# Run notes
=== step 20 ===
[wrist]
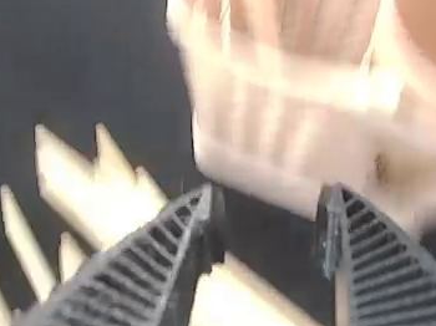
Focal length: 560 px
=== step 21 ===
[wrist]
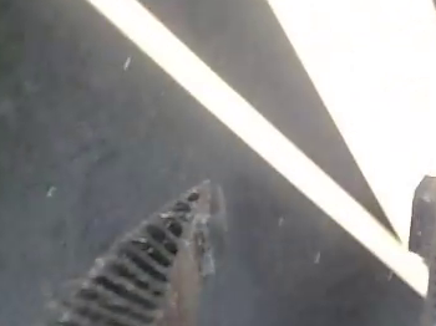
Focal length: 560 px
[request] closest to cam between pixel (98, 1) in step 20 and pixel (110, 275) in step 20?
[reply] Pixel (110, 275) in step 20, I think.
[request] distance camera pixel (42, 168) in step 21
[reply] I'd estimate 0.136 m.
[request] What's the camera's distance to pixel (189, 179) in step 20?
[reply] Depth: 0.327 m.
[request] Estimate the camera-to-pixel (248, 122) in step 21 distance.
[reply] About 0.133 m from the camera.
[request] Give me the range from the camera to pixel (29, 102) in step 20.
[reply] Roughly 0.338 m from the viewpoint.
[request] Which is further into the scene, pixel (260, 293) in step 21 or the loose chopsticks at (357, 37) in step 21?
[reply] Pixel (260, 293) in step 21 is the more distant one.
